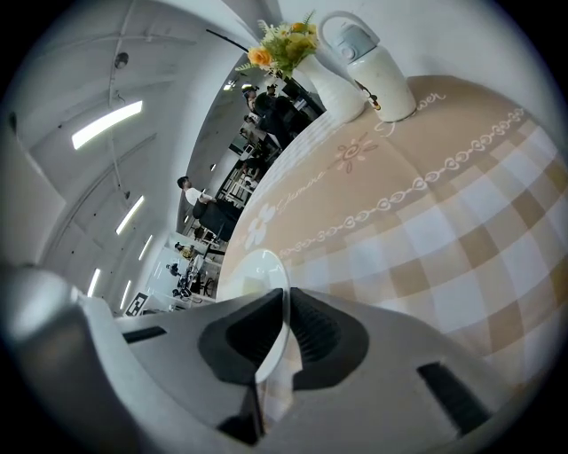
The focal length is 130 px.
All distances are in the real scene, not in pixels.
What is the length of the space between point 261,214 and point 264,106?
104.8cm

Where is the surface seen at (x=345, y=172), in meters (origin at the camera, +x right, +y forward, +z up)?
(0.112, 0.229, 0.094)

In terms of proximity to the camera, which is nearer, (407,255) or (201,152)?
(407,255)

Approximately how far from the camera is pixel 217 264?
101.80 inches

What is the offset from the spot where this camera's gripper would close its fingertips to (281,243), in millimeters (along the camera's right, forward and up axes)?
(-1, 181, 8)

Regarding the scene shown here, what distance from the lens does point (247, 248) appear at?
0.437m

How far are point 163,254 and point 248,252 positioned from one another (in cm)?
582.6

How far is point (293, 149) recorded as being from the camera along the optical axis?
58.0 cm

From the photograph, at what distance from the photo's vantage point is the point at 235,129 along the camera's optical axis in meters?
3.689

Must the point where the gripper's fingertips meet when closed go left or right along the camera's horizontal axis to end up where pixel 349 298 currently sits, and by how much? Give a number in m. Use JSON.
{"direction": "right", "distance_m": 0.077}

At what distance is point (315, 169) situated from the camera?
323 mm

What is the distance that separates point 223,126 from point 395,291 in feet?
16.579

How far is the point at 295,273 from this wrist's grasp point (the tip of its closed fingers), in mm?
113

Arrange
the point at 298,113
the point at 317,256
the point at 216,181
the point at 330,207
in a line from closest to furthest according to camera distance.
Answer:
the point at 317,256 < the point at 330,207 < the point at 298,113 < the point at 216,181

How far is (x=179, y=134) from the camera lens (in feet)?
7.883

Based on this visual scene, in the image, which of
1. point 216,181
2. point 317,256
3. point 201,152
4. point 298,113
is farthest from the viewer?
point 216,181

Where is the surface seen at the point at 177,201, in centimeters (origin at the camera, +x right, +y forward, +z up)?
(-374.7, 390.2, 72.9)

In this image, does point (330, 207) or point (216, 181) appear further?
point (216, 181)

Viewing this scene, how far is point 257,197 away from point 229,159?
4.552 m

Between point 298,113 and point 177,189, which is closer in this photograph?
point 298,113

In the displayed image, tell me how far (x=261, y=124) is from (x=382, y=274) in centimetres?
174.9

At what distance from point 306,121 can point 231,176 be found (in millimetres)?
3432

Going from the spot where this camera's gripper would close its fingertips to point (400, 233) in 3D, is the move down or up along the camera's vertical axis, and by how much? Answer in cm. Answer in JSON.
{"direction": "up", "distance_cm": 4.1}

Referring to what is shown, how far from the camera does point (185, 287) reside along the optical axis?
190.7cm

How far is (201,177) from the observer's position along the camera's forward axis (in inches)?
159.70

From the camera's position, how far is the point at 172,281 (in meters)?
3.924

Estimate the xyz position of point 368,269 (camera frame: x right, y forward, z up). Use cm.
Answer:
(9.0, 12.7, -5.1)
